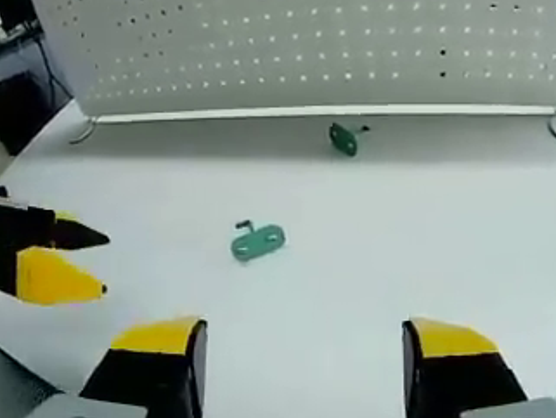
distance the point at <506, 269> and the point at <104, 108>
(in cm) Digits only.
57.0
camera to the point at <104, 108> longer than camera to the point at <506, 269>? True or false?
true
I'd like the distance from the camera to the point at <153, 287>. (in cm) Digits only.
30.4
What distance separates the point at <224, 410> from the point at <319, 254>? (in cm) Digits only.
14.2
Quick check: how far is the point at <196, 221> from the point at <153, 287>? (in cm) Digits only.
7.9
